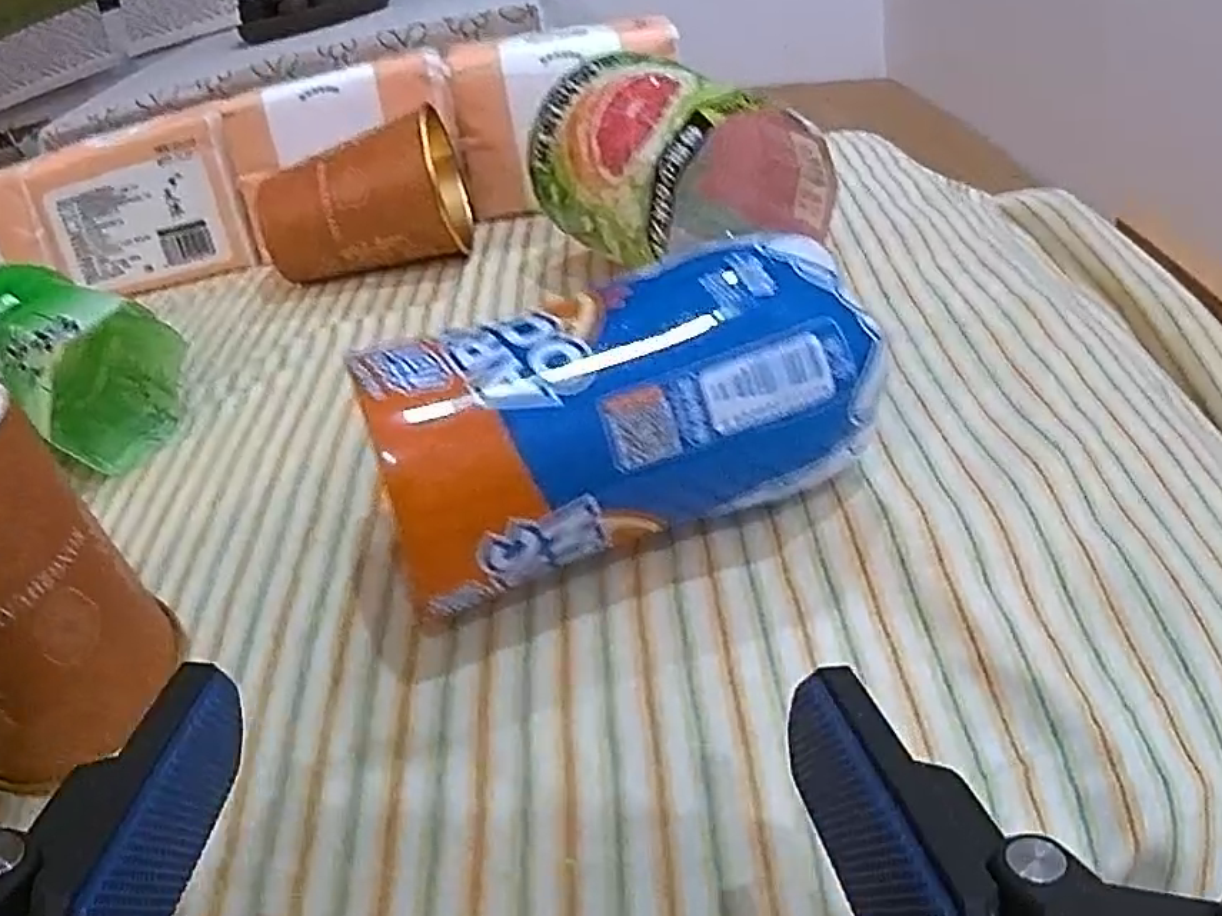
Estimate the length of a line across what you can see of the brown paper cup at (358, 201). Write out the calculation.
True size ≈ 5.7 cm
Endpoints: (341, 146), (379, 269)
Size in pixels = √((379 − 341)² + (269 − 146)²) = 129 px
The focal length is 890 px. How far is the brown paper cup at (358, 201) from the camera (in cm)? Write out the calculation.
Distance = focal length × true size ÷ size in pixels = 890 × 5.7 ÷ 129 = 39.3 cm
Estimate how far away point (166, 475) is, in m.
0.29
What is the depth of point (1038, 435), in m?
0.22
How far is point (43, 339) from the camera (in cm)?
27.0
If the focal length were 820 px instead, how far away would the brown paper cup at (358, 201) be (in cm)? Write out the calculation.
Distance = focal length × true size ÷ size in pixels = 820 × 5.7 ÷ 129 = 36.2 cm
